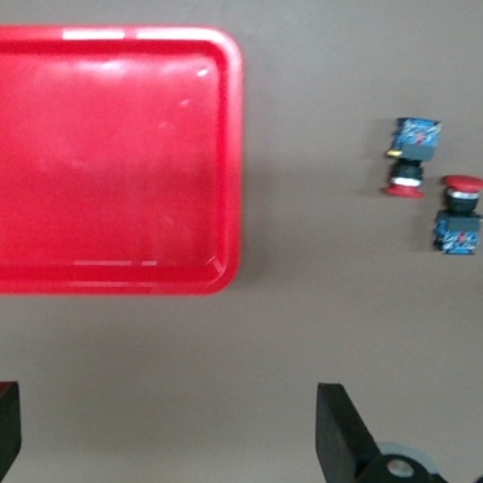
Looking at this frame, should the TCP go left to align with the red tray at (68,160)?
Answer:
yes
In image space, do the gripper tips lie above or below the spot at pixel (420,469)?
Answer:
above
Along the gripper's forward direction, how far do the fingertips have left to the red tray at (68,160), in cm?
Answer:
approximately 36.1 centimetres
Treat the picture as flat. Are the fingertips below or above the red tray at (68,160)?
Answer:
below
